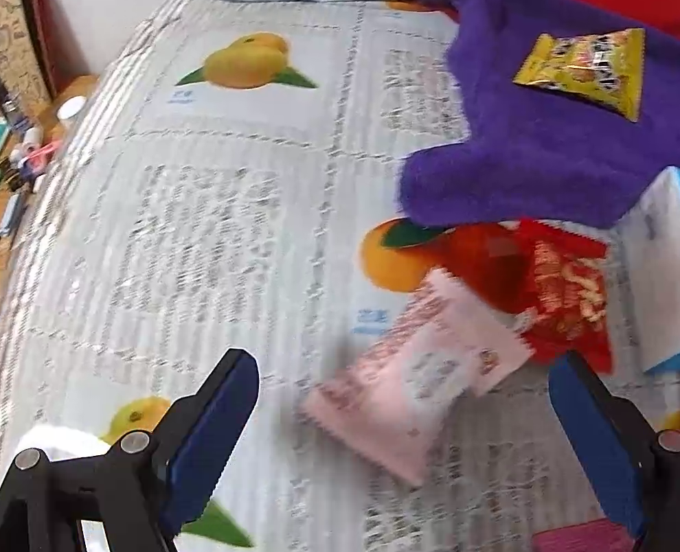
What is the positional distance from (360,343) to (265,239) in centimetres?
6.4

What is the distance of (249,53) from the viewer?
0.25 m

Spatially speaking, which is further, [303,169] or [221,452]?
[303,169]

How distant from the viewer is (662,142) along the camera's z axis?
0.23 m

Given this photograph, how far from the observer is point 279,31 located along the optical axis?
0.26 meters

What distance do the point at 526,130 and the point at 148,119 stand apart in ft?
0.73

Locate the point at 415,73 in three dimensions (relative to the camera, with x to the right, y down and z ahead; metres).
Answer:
(0.046, -0.130, 0.247)

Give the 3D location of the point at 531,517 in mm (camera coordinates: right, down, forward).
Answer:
(74, 102, 140)

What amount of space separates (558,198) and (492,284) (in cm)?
5.9

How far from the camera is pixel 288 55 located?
25.1 cm

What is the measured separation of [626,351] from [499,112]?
13.6 cm

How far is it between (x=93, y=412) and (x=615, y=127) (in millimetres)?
344

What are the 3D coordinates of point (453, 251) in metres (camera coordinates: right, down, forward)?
(0.052, -0.011, 0.190)

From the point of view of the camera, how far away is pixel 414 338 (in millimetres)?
161

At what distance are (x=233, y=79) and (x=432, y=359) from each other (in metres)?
0.20

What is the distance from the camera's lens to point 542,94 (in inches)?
9.35

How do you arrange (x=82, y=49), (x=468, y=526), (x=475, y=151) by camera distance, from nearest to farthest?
(x=468, y=526) < (x=475, y=151) < (x=82, y=49)

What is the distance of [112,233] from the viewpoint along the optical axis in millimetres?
193

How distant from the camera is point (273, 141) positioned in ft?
0.71

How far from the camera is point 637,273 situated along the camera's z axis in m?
0.18

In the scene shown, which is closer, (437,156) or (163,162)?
(437,156)

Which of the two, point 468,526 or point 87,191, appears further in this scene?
point 87,191

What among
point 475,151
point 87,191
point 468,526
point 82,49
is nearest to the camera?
point 468,526
